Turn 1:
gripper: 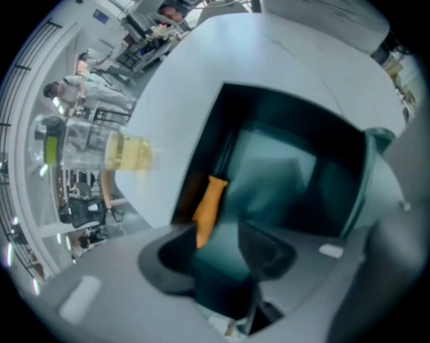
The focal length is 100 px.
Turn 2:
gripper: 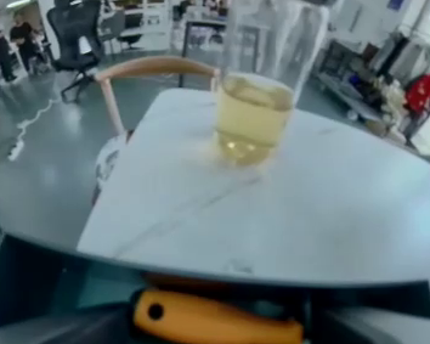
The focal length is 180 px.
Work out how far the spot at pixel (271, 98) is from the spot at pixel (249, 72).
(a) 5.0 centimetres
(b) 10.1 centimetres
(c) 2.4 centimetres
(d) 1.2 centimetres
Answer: c
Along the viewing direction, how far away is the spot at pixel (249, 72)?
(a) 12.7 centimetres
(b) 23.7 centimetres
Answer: a
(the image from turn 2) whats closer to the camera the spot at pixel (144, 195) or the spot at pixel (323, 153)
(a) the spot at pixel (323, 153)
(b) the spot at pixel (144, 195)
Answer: b
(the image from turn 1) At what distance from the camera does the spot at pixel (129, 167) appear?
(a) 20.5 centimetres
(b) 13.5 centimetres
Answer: b
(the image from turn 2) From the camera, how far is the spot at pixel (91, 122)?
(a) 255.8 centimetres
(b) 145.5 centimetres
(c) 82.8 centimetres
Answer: b
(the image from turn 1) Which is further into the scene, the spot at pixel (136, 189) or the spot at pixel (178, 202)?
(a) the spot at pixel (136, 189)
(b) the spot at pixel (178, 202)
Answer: a
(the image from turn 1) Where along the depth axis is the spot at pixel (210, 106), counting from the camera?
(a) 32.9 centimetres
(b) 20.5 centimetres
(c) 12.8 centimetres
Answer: c
